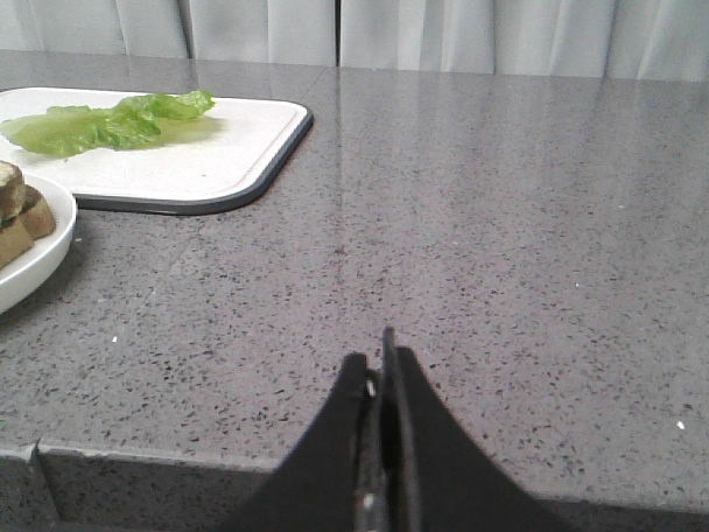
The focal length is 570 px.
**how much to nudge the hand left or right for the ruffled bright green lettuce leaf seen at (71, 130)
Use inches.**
Left: 8.9 in.

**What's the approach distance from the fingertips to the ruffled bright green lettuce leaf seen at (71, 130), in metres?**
0.328 m.

